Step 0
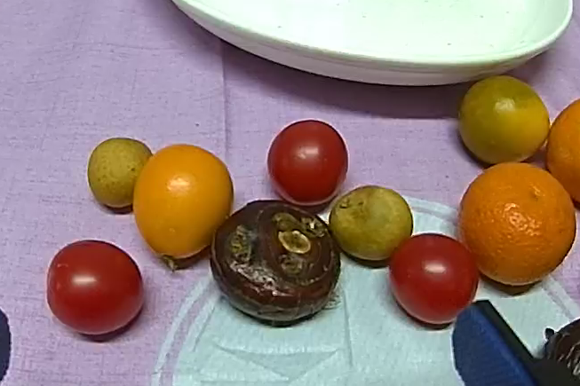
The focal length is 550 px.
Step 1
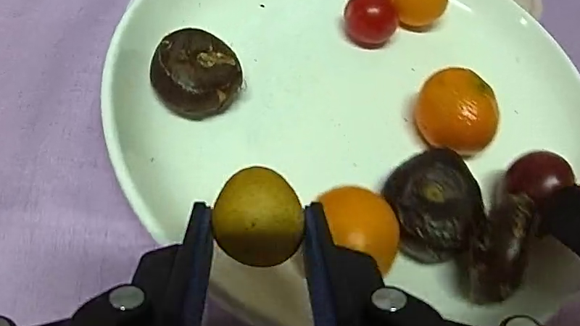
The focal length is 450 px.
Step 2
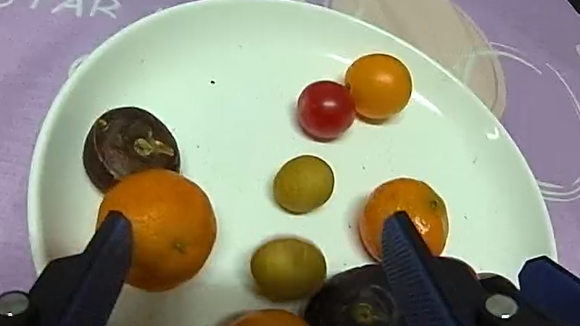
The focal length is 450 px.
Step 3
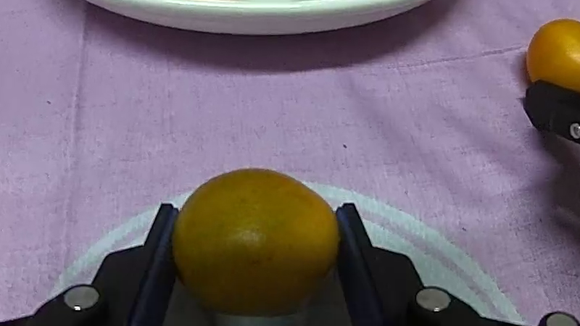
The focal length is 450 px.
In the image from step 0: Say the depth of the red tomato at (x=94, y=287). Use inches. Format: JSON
{"estimate_in": 6}
